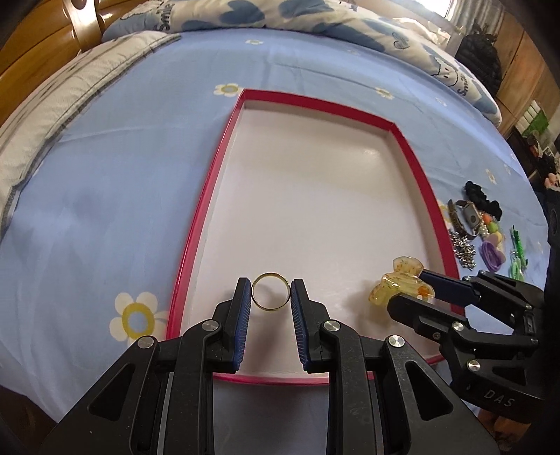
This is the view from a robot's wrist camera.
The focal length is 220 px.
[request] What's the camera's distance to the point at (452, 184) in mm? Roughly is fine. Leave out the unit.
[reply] 235
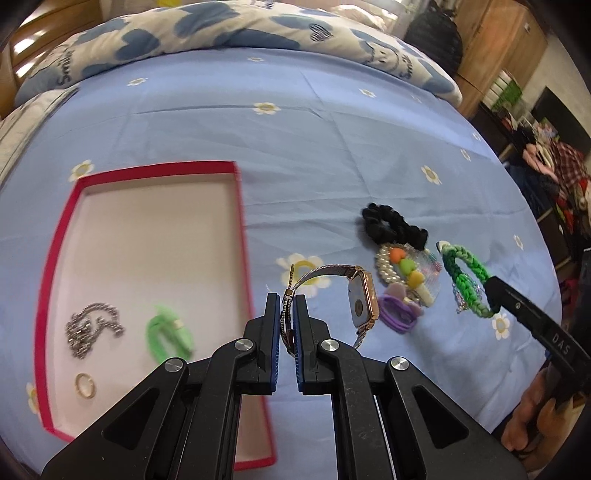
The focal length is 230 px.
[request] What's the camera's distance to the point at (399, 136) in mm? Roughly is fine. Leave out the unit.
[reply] 400
